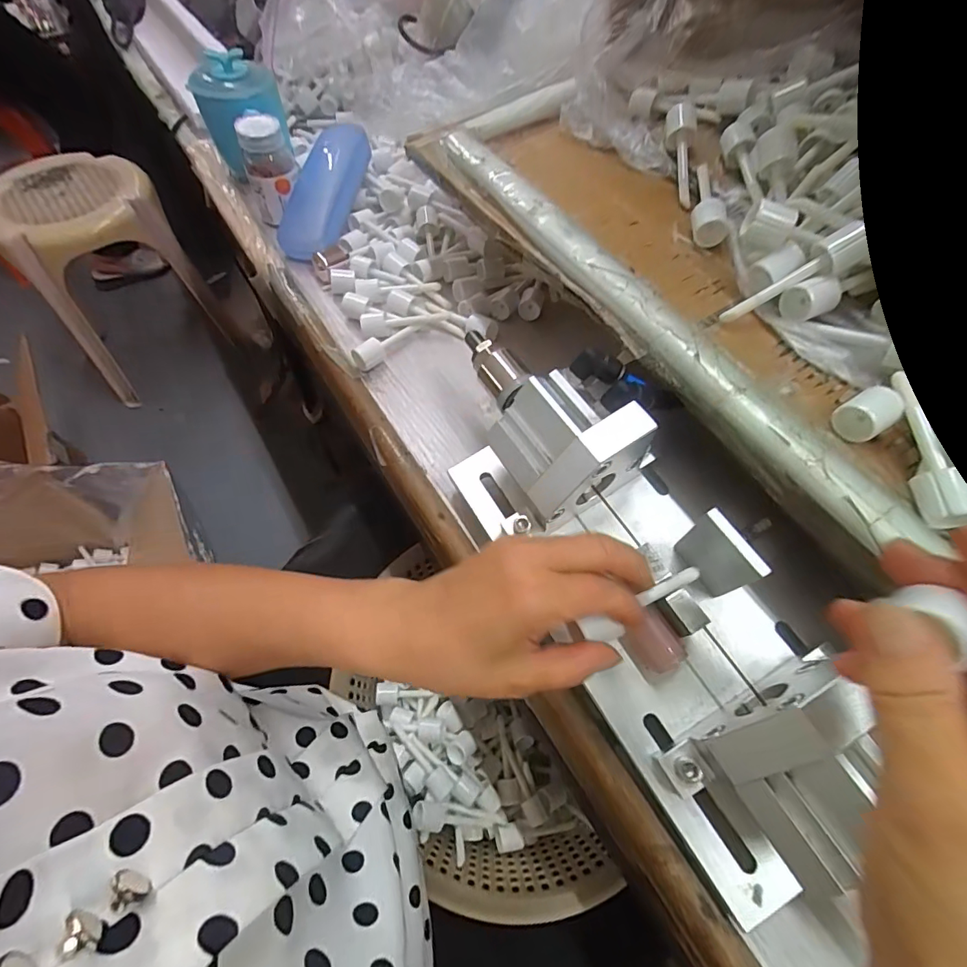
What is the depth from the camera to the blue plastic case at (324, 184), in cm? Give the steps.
Edges: (350, 123), (299, 262)
Real span across the view ≈ 14.4 cm
Span in pixels = √((350 - 299)² + (262 - 123)²) = 148 px
Focal length ≈ 470 px
Depth = focal length · real span / span in pixels = 470 · 14.4 / 148 = 45.7 cm
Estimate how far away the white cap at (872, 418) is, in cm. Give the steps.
Edges: (836, 434), (899, 395)
Real span across the view ≈ 3.7 cm
Span in pixels = √((899 - 836)² + (434 - 395)²) = 74 px
Depth = focal length · real span / span in pixels = 470 · 3.7 / 74 = 23.5 cm
